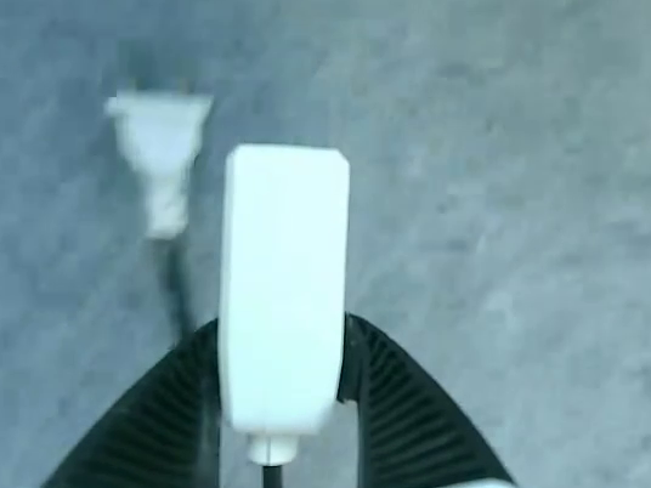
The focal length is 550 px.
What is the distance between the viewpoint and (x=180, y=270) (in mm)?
162

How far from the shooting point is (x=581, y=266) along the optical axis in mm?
164

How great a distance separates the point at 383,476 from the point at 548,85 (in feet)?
0.382

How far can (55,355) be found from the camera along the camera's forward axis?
168 mm

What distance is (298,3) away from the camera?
146 mm

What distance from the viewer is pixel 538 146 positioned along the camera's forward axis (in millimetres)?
155

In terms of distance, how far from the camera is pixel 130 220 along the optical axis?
159 mm

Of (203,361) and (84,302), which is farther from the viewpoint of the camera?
(84,302)

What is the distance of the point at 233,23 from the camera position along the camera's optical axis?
0.147 m

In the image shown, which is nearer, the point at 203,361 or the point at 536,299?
the point at 203,361

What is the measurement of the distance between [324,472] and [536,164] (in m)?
0.117

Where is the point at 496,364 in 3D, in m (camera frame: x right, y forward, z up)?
(0.053, 0.171, -0.037)

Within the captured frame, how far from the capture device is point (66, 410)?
173 millimetres

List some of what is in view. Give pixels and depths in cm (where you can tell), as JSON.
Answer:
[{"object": "white socket", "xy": [284, 245]}, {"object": "plug", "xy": [159, 148], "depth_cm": 14.4}, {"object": "grey carpet", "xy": [505, 124], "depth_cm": 15.4}]

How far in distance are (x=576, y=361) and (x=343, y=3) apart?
0.127 metres

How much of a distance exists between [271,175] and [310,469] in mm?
119

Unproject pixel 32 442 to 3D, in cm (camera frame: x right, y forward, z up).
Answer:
(-9.3, 17.6, -6.3)

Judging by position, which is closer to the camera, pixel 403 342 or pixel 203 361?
pixel 203 361
